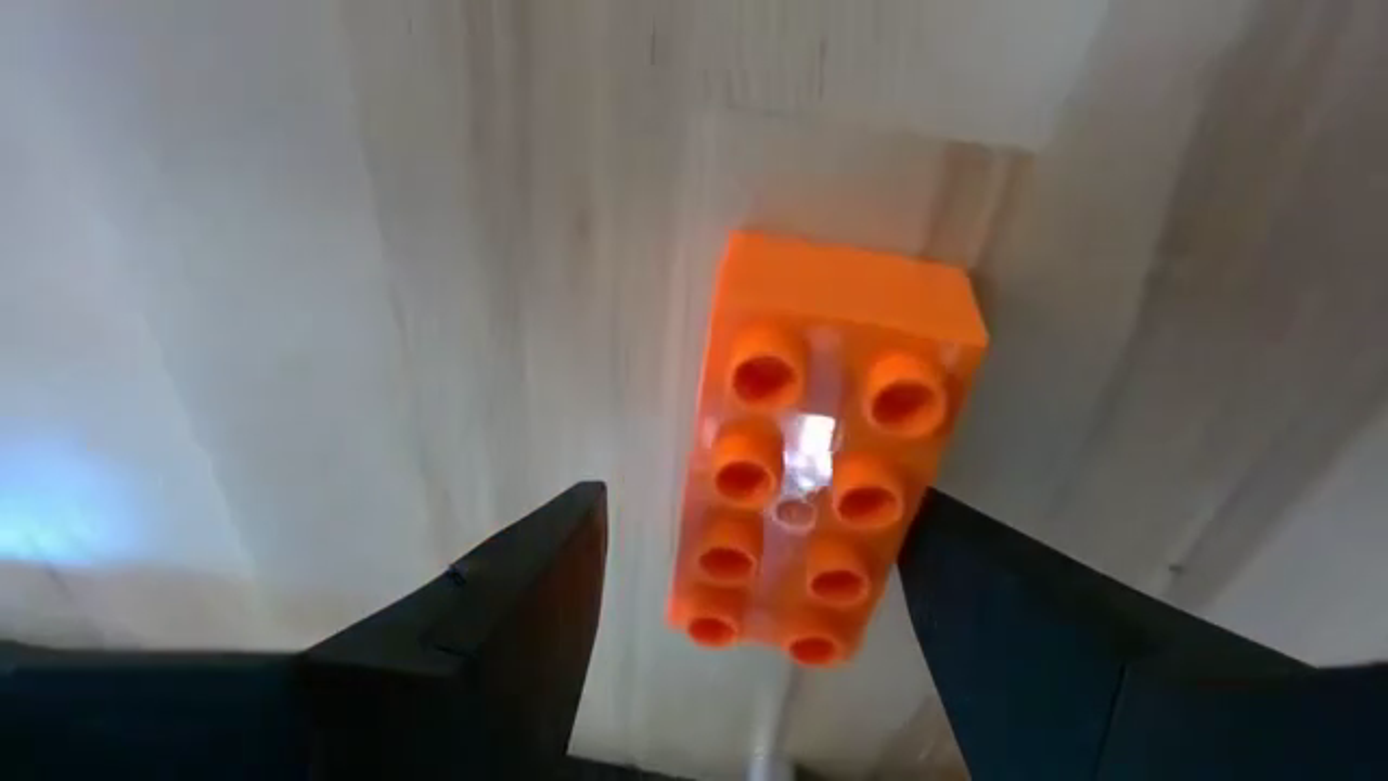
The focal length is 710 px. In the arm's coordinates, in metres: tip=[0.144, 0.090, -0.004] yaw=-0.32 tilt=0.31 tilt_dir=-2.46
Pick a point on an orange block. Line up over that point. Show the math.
Orange block: at (846, 326)
Where the gripper would land: (764, 519)
Gap right in the image ≈ 0.009 m
Gap up in the image ≈ 0.041 m
Image right, in the arm's axes = (cos(yaw), sin(yaw)) = (cos(-0.32), sin(-0.32)) = (0.949, -0.315)
Image up, in the arm's axes = (-sin(yaw), cos(yaw)) = (0.315, 0.949)
Move = gap right * image right + gap up * image up = 0.009 * (0.949, -0.315) + 0.041 * (0.315, 0.949) = (0.021, 0.036) m
Target = tip + move = (0.144, 0.090) + (0.021, 0.036) = (0.165, 0.126) m
Distance to move = sqrt(0.021^2 + 0.036^2) = 0.042 m
Already lined up (within 0.02 m)? 0.042 >= 0.02, so no
